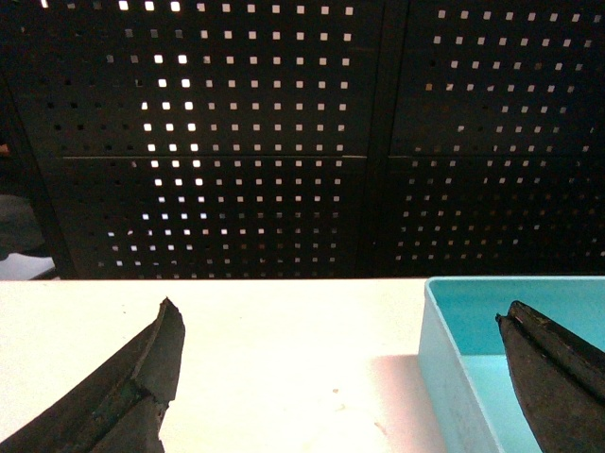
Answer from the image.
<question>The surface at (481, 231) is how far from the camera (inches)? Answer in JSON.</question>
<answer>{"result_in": 32.7}</answer>
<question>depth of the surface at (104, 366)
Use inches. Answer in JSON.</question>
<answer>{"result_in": 3.0}</answer>
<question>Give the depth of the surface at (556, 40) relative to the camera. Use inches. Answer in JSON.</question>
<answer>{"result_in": 25.4}</answer>
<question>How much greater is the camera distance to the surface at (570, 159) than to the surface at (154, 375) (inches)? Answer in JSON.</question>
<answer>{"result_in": 26.9}</answer>
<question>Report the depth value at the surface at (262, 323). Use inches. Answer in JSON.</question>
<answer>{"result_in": 18.2}</answer>
